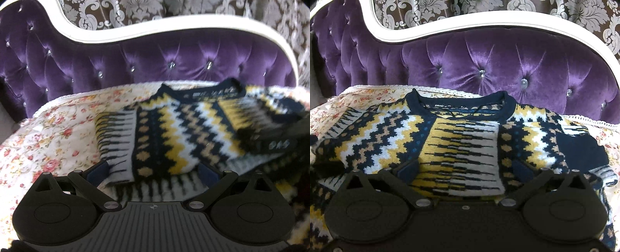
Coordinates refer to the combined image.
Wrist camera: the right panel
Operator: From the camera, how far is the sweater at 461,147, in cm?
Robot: 15.5 cm
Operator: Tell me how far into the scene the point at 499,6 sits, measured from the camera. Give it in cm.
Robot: 22.6 cm
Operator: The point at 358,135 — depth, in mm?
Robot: 157 mm
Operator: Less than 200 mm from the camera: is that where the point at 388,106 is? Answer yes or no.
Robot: no
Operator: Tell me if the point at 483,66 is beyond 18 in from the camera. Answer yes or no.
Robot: no
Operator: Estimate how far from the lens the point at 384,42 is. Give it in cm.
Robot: 33.8 cm
